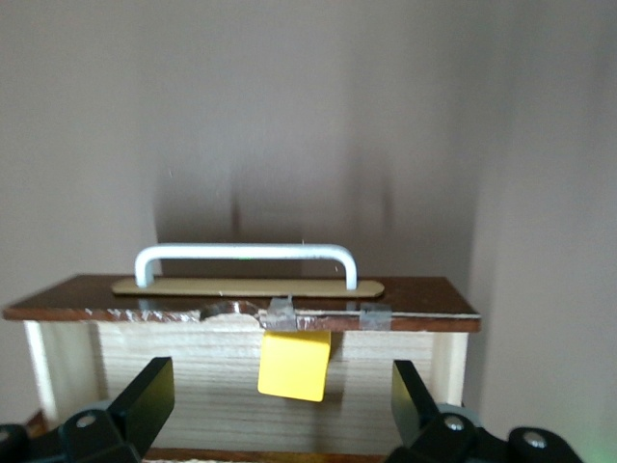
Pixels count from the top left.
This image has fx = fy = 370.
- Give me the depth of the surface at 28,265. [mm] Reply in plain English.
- The camera sees the surface at 28,265 at a depth of 462 mm.
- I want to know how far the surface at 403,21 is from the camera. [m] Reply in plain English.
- The estimated depth of the surface at 403,21 from the camera is 0.362 m.
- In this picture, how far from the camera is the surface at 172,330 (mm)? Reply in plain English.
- Relative to the camera, the surface at 172,330 sits at a depth of 332 mm.
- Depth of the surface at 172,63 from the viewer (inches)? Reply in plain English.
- In camera coordinates, the surface at 172,63 has a depth of 15.3 in.
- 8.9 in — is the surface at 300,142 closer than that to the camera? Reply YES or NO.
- NO
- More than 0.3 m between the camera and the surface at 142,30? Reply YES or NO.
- YES
